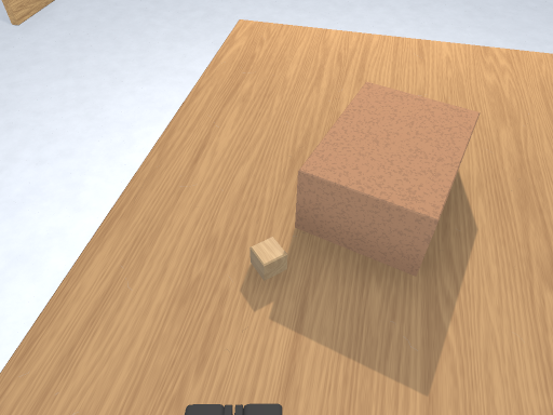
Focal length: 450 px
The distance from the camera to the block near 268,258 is 29 centimetres.
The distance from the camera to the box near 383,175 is 29 centimetres.
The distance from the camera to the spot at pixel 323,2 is 213 centimetres.
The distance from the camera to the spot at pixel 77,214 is 117 centimetres.
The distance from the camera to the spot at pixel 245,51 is 52 centimetres.
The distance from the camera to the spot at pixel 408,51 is 52 centimetres.
